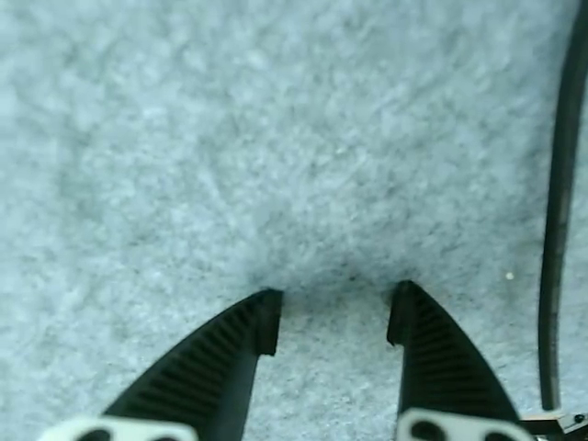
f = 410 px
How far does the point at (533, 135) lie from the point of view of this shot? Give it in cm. 8.9
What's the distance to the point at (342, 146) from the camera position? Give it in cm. 8.5
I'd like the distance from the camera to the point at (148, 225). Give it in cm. 9.2
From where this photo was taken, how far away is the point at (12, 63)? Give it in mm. 67
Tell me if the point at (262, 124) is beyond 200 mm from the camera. no
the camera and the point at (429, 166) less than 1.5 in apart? no
